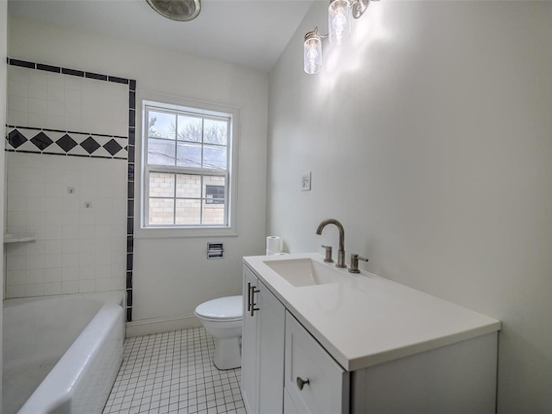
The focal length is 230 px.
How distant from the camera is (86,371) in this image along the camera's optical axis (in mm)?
1060

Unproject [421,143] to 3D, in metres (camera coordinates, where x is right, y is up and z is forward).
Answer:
(0.54, 0.24, 0.87)

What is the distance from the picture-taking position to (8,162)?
5.62 feet

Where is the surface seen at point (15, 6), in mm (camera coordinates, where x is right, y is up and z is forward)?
(-1861, 1431, 1658)

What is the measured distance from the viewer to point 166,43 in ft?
6.68

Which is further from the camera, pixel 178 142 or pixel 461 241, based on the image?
pixel 178 142

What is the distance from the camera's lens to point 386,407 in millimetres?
506

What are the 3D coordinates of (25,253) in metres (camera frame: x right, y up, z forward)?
(-1.91, -0.35, 1.77)

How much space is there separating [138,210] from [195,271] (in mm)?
758

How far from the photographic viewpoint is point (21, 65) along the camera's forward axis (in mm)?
1740

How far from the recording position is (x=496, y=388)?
0.65 m

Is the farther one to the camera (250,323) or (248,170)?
(248,170)

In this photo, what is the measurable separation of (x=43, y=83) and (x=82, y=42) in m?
0.46

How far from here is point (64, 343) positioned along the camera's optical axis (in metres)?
1.70

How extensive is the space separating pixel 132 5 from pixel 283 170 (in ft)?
5.25

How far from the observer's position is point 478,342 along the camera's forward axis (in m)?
0.63

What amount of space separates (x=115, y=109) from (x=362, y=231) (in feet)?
7.19

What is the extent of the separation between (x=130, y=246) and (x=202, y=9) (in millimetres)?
1943

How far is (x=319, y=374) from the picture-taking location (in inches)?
22.5

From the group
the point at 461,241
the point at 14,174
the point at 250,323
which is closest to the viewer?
the point at 461,241

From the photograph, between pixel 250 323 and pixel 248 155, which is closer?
pixel 250 323

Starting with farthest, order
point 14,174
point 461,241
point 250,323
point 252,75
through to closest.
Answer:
point 252,75, point 14,174, point 250,323, point 461,241

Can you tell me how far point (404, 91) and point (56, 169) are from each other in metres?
2.42
